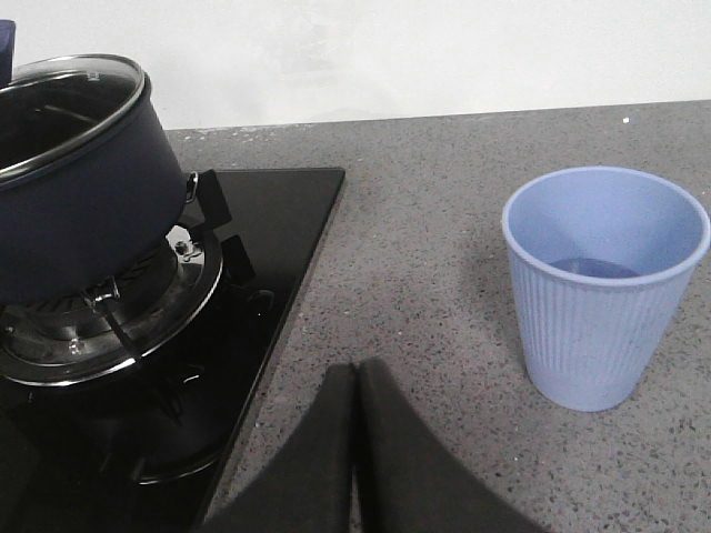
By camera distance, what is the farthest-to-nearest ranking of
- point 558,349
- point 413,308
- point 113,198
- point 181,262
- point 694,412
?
point 181,262, point 413,308, point 113,198, point 694,412, point 558,349

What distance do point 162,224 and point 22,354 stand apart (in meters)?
0.13

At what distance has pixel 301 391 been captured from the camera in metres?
0.33

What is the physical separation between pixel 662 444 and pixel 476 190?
9.46 inches

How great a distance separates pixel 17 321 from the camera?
0.38m

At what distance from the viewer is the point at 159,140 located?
0.35m

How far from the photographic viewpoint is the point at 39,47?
584 mm

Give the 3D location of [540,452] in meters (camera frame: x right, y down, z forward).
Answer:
(0.093, 0.099, 0.273)

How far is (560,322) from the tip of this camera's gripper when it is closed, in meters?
0.15

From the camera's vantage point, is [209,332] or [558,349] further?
[209,332]

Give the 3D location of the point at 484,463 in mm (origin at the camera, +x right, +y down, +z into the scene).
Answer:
(66, 105, 274)

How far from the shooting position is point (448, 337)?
0.34 m

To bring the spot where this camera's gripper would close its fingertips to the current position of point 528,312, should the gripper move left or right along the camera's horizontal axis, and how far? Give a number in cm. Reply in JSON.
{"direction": "right", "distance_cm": 7.8}

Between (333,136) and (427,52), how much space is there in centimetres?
12.0

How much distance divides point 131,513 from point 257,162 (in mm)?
345

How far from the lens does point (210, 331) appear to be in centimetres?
36.9

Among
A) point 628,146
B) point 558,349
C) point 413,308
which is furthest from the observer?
point 628,146

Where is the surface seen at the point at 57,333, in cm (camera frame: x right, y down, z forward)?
(-19.4, 5.3, 36.3)

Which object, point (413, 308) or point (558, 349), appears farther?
point (413, 308)

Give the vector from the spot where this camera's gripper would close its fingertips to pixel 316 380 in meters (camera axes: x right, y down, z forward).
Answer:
(-0.025, 0.045, 0.215)

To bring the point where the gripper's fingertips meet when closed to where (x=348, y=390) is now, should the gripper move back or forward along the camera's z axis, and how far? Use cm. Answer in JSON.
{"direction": "back", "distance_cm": 1.9}

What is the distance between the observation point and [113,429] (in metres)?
0.32

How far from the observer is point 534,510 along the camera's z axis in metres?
0.25

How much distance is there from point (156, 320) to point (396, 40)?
1.086 feet

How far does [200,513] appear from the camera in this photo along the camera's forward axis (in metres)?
0.28

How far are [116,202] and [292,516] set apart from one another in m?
0.29

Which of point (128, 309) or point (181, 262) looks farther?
point (181, 262)
